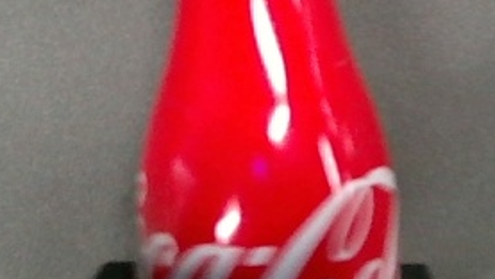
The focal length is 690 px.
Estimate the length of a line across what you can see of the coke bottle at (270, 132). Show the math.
True size ~ 4.3 cm
Edge pixels: (149, 132), (379, 132)
Size in pixels = 379 - 149 = 230 px
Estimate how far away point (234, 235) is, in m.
0.116
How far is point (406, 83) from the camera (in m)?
0.164
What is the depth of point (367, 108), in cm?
13.1
